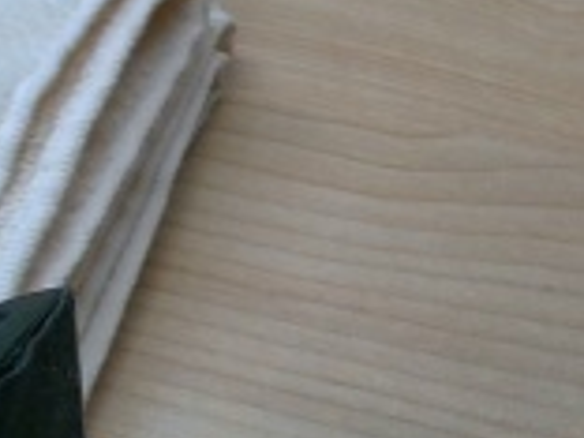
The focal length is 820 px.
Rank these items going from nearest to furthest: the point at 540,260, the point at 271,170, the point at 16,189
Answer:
the point at 16,189 → the point at 540,260 → the point at 271,170

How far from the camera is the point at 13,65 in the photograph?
14.9 centimetres

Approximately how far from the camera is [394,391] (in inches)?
5.78

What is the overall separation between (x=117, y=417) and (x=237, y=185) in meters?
0.059

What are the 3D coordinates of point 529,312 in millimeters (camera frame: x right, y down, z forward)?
(46, 18, 154)

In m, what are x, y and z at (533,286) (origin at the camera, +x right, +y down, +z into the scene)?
(0.047, 0.013, 0.158)

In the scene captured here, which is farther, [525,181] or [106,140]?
[525,181]

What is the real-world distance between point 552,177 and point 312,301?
0.059m

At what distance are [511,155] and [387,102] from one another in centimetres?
3.2

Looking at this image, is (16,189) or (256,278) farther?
(256,278)

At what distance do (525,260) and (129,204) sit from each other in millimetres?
79

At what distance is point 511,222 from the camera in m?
0.168

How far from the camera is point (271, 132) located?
19.2cm

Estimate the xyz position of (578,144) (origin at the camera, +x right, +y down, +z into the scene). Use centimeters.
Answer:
(6.3, -1.6, 17.9)

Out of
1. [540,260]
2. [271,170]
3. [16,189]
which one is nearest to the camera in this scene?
[16,189]

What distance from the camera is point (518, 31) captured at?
0.204 m

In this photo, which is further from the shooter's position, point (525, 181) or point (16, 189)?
point (525, 181)

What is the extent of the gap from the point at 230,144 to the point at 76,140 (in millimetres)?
53

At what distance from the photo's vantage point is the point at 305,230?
0.173 meters

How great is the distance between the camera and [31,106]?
143mm

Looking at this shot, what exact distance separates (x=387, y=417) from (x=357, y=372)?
0.035ft

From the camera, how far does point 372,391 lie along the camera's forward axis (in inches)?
5.80

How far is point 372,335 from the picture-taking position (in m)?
0.155
